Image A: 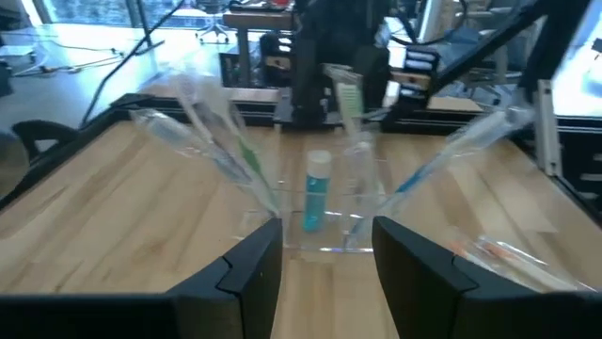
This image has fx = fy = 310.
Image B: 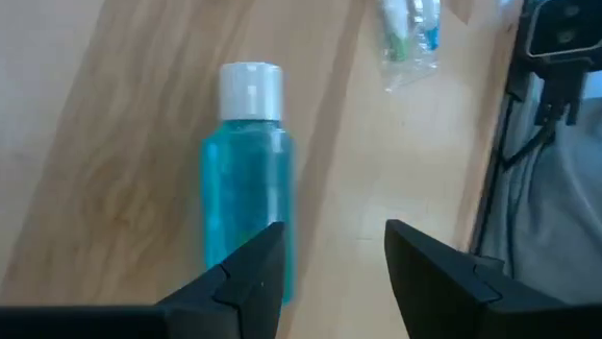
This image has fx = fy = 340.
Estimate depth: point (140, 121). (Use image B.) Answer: 117mm
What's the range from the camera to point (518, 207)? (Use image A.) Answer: 386mm
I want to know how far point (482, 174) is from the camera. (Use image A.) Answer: 444mm
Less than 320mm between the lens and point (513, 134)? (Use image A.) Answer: No
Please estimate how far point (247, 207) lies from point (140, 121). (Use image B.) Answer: 47mm
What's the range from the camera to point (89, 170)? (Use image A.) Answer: 436mm
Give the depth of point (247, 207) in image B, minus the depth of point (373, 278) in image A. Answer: -180mm
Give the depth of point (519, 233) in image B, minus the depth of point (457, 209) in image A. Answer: -117mm
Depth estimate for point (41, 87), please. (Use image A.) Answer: 2964mm
